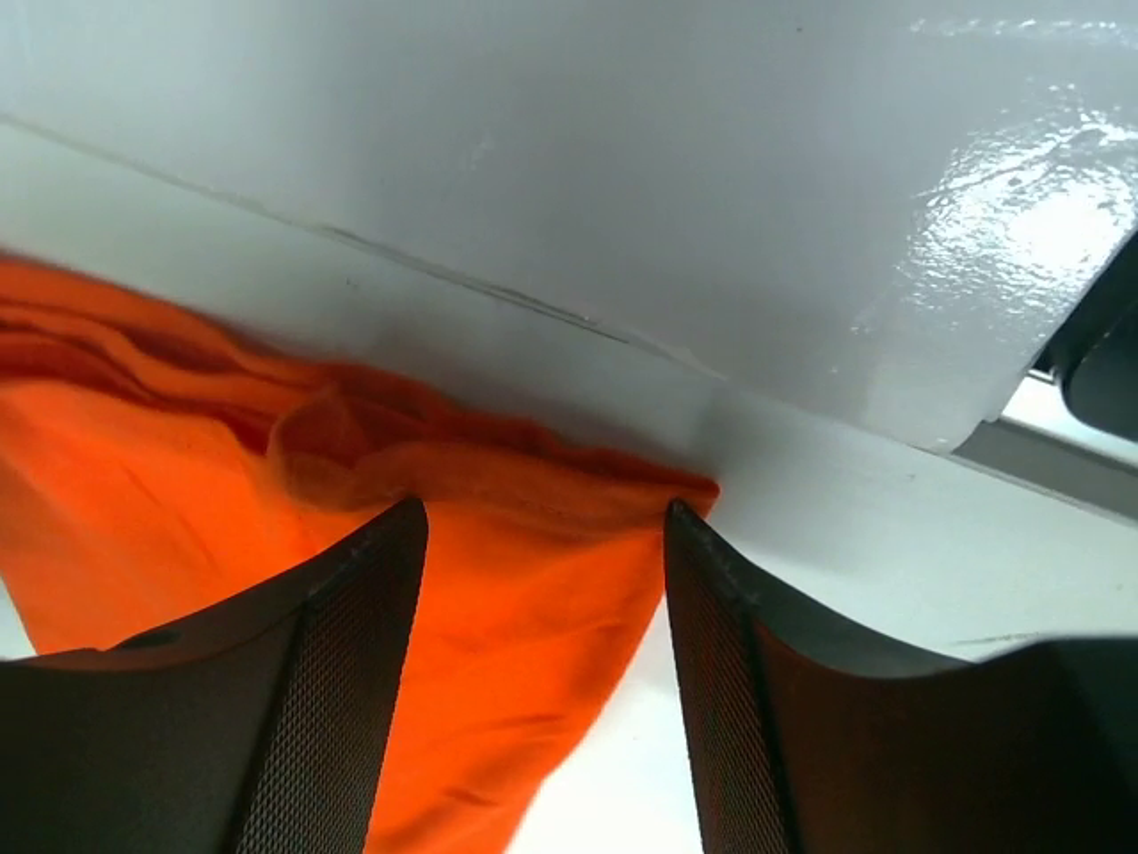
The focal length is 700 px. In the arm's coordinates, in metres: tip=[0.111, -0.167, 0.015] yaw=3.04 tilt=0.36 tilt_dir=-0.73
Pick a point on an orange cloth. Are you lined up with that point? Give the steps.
Orange cloth: at (498, 676)
Spot straight below the gripper: (540, 511)
Offset right in the image ≈ -0.013 m
Offset up in the image ≈ -0.066 m
Image right, in the arm's axes = (cos(yaw), sin(yaw)) = (cos(3.04), sin(3.04)) = (-0.995, 0.101)
Image up, in the arm's axes = (-sin(yaw), cos(yaw)) = (-0.101, -0.995)
Move = offset right × image right + offset up × image up = -0.013 × (-0.995, 0.101) + (-0.066) × (-0.101, -0.995) = (0.020, 0.064) m
New position = tip + move = (0.111, -0.167) + (0.020, 0.064) = (0.131, -0.103) m
Distance to move = √(0.020² + 0.064²) = 0.067 m
Lined up (within 0.02 m)? 0.067 ≥ 0.02, so no
